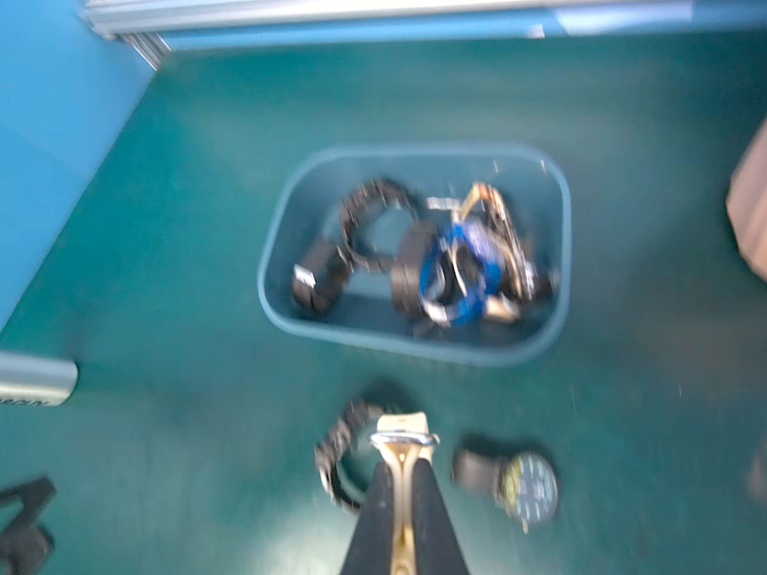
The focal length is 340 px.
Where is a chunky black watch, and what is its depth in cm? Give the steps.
Position in the image: (517, 479)
Edge pixels: (493, 500), (526, 452)
Apparent size = √((526 - 493)² + (500 - 452)²) = 58 px
Actual size ≈ 3.9 cm
Distance = focal length · actual size / apparent size = 340 · 3.9 / 58 = 22.9 cm
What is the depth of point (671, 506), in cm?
23.2
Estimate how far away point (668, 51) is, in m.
0.353
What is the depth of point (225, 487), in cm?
31.0
